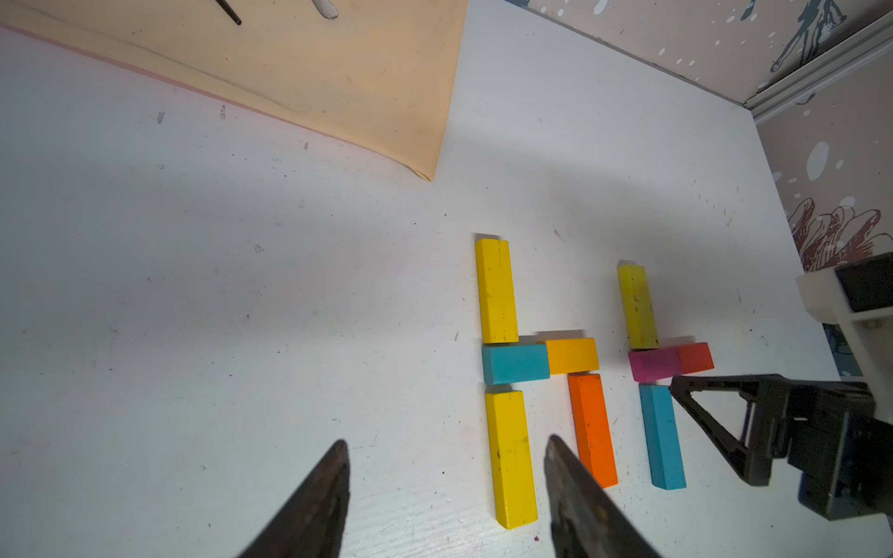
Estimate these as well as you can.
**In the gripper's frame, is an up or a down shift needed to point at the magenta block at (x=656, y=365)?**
down

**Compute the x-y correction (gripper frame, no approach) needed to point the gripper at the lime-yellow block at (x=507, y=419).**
51 millimetres to the right; 127 millimetres down

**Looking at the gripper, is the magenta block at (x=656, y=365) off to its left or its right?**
right

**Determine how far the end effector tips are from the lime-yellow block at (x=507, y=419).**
~180 millimetres

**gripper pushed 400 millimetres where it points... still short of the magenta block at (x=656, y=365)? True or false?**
false

